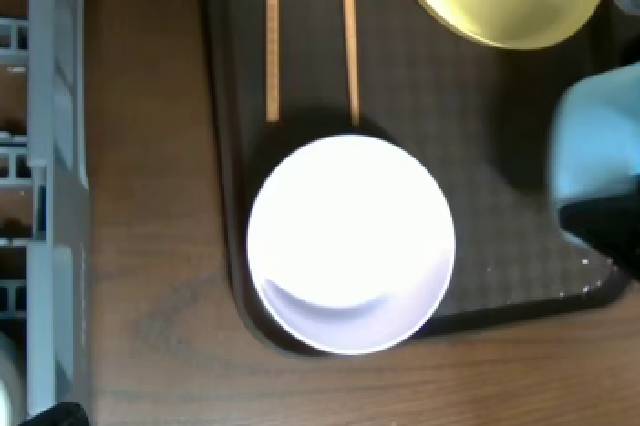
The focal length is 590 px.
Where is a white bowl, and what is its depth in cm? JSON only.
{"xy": [350, 226], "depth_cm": 36.4}
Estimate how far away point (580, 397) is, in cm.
42.6
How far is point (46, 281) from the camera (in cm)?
22.5
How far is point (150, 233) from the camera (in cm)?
33.4
